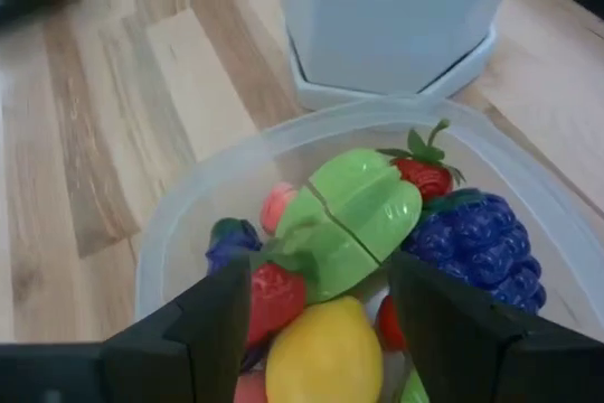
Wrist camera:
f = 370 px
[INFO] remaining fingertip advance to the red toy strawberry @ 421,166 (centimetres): 6.4
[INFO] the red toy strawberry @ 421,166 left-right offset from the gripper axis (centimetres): right 5.0
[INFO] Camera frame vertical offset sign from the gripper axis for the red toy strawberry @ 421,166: up
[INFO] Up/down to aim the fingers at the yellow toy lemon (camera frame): down
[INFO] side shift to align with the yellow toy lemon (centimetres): right 0.2
